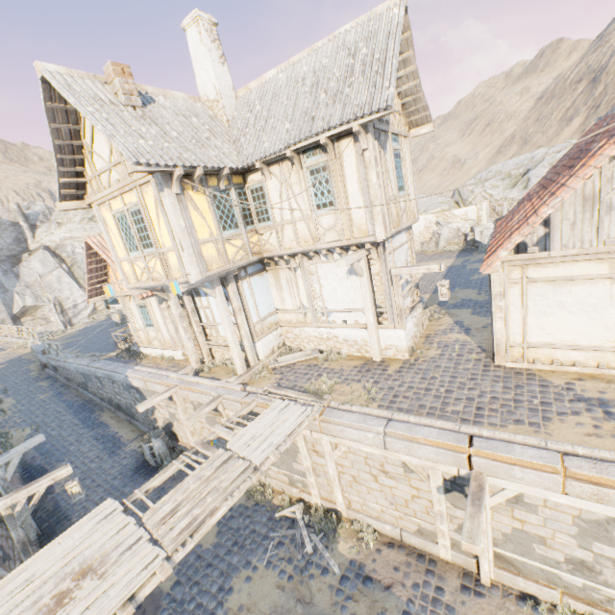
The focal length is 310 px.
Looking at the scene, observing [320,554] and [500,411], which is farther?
[320,554]

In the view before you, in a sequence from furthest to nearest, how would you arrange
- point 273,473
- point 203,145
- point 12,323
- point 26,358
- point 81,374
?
point 12,323, point 26,358, point 81,374, point 273,473, point 203,145

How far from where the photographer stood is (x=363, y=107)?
24.8 ft

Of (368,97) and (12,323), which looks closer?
(368,97)

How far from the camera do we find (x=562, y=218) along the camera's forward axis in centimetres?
676

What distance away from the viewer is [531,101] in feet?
245

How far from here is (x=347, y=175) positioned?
8.58 m

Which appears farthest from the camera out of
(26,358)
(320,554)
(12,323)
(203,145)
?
(12,323)

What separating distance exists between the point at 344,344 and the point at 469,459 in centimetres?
571

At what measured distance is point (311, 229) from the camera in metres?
9.78

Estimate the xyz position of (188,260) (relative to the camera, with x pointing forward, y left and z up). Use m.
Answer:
(8.73, 3.37, 1.32)

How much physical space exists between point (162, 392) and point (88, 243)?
752 centimetres

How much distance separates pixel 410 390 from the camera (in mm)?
8430

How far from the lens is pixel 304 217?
9.75m

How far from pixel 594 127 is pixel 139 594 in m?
16.5

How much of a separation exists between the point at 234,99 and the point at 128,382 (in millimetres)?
12683

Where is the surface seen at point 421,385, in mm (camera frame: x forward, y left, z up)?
(8531, -3159, -2173)

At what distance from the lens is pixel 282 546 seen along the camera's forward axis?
8477mm

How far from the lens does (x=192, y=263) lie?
29.0 feet

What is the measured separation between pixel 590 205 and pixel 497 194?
19938 millimetres

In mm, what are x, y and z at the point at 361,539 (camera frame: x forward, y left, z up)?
(8188, -1446, -6179)

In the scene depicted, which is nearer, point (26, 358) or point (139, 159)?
point (139, 159)

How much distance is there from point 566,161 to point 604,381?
6.22 metres
